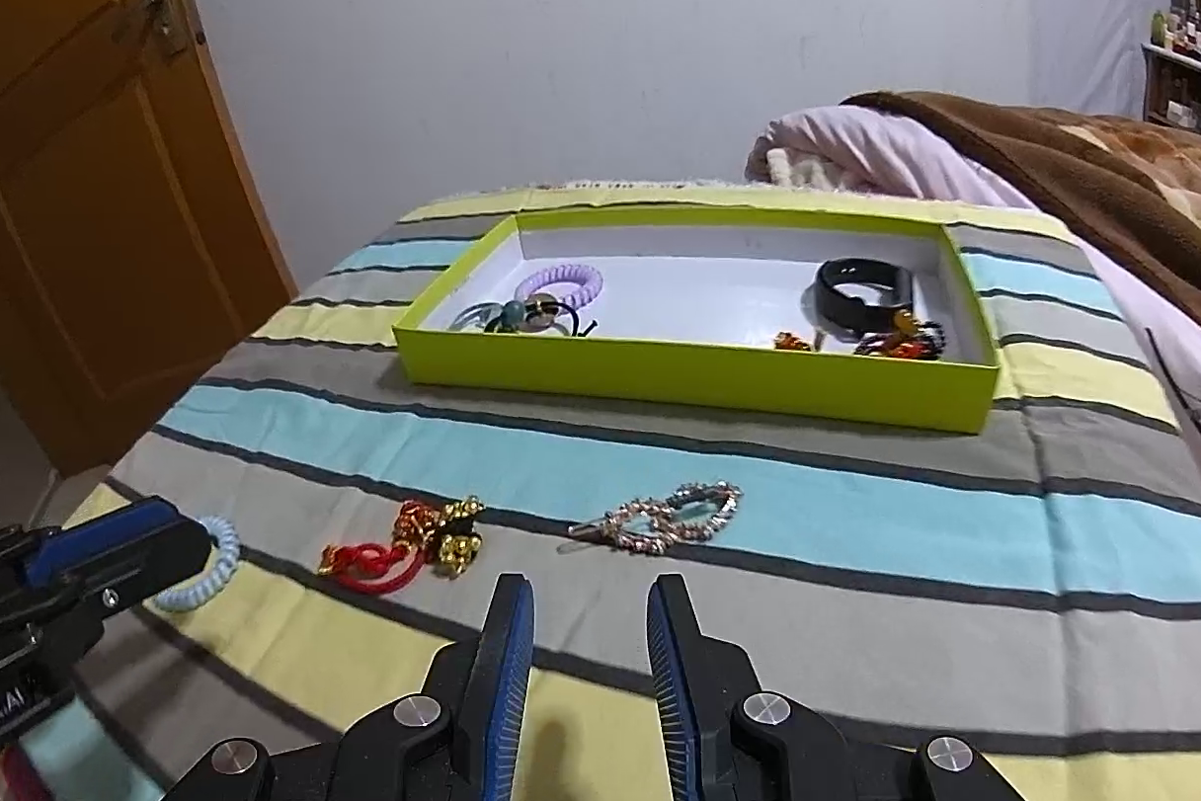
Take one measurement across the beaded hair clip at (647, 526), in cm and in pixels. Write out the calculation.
True size: about 5.5 cm
Endpoints: (588, 542), (739, 503)
Apparent size = sqrt((739 - 588)^2 + (542 - 503)^2) = 156 px
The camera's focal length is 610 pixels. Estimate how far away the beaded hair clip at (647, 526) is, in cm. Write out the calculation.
Distance from the camera = focal length * true size / apparent size = 610 * 5.5 / 156 = 21.5 cm
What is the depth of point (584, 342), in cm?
25.0
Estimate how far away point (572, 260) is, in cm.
38.9
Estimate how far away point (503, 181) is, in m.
1.277
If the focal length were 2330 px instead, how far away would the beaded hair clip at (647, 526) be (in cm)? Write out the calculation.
Distance from the camera = focal length * true size / apparent size = 2330 * 5.5 / 156 = 82.1 cm
